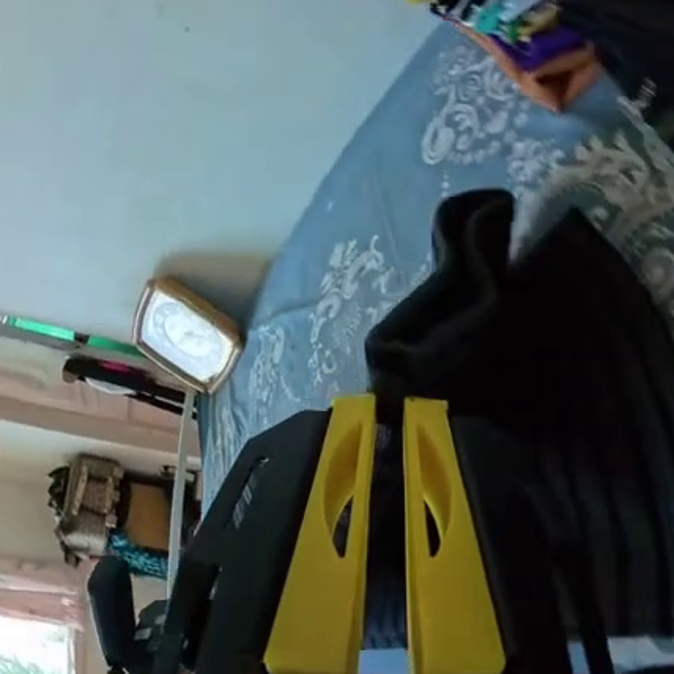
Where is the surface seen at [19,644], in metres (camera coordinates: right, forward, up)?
(-2.792, 2.607, -2.396)

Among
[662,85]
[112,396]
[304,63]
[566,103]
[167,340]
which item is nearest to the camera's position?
[662,85]

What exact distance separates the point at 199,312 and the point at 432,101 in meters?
1.023

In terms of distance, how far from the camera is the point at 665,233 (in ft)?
0.973

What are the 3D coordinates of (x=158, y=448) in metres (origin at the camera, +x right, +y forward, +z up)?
(-1.217, 2.803, -0.704)

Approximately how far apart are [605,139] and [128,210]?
1.262 metres

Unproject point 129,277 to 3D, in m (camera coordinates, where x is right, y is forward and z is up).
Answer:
(-0.725, 1.485, 0.222)

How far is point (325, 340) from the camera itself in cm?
88.8

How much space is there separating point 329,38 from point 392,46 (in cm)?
13.9

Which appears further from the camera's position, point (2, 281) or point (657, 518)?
point (2, 281)

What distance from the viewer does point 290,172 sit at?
3.839 feet

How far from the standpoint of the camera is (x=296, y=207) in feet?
4.146

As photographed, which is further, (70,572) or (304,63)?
(70,572)

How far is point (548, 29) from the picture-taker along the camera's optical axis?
37.5cm

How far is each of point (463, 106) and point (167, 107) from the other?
0.739 metres

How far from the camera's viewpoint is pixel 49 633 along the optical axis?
2.762 meters

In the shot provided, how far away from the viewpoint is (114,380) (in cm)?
181.1

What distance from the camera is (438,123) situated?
70.8 centimetres

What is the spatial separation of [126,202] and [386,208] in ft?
2.793

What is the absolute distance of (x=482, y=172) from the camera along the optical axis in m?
0.558

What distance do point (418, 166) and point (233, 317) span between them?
3.492 ft

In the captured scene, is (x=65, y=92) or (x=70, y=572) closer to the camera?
(x=65, y=92)

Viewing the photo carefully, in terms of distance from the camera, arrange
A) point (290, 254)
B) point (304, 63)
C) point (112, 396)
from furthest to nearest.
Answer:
point (112, 396) > point (290, 254) > point (304, 63)
